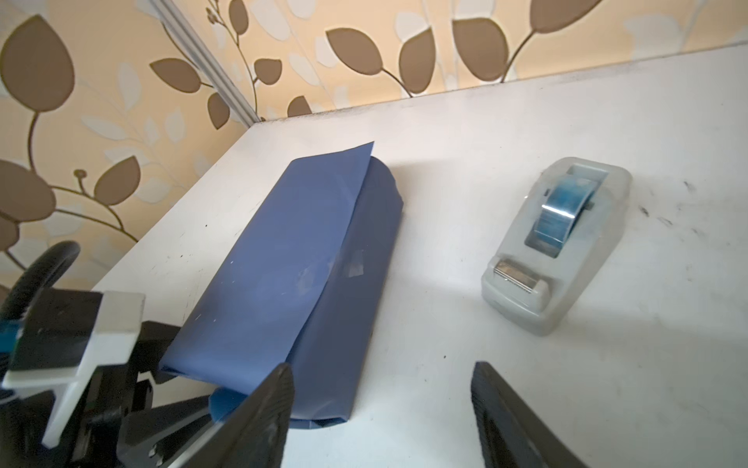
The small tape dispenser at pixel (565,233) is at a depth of 7in.
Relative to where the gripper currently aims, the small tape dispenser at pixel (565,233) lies 5in to the right and 0in up.
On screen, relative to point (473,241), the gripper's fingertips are lower.
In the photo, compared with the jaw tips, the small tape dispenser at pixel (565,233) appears higher.
